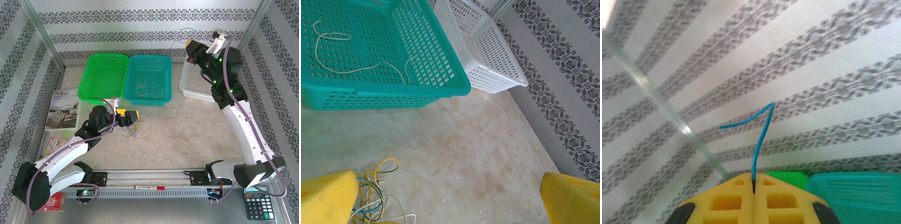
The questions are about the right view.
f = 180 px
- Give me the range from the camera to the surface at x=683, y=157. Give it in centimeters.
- approximately 85 cm
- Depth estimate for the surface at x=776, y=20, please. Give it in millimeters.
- approximately 438 mm
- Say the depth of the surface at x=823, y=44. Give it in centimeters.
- approximately 42 cm
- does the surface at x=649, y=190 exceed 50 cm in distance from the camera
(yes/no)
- yes
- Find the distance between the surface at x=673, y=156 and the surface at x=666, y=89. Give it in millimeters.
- approximately 301 mm
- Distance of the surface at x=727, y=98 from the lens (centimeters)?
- approximately 66 cm
